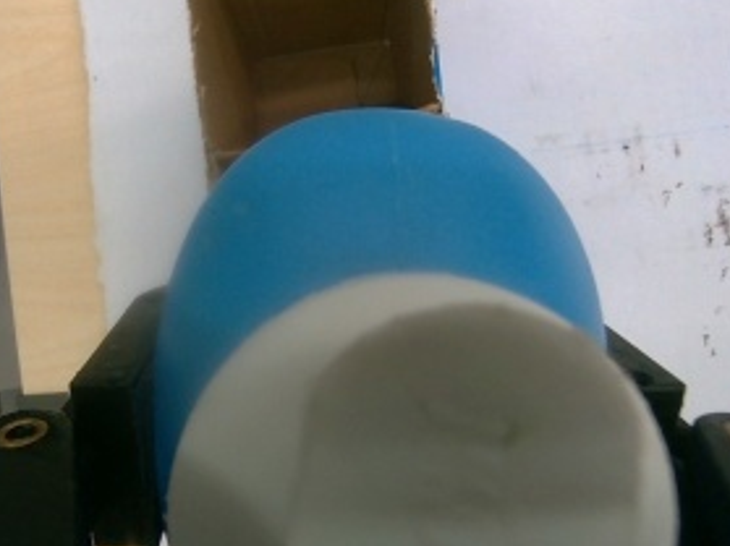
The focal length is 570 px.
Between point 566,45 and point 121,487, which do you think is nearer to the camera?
point 121,487

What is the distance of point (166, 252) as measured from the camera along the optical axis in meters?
0.400

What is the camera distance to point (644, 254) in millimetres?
400

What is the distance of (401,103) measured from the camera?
36.3 cm

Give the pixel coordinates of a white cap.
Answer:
[419,442]

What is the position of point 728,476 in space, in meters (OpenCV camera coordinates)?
(0.044, 0.025, 0.074)

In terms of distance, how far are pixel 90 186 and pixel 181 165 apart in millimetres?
79

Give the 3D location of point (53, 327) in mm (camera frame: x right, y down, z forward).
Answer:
(-243, 43, 416)

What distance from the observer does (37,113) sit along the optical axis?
412mm

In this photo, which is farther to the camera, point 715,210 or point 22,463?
point 715,210

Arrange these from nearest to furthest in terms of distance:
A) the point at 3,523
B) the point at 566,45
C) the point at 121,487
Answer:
the point at 3,523
the point at 121,487
the point at 566,45

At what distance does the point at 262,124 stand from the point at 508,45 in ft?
0.569

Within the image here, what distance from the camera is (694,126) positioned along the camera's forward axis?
399 mm

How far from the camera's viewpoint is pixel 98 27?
1.307 ft

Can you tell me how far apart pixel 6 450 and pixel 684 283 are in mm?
419

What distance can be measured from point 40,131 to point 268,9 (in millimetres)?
217

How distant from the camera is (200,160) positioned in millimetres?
399

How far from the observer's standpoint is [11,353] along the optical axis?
1053 millimetres
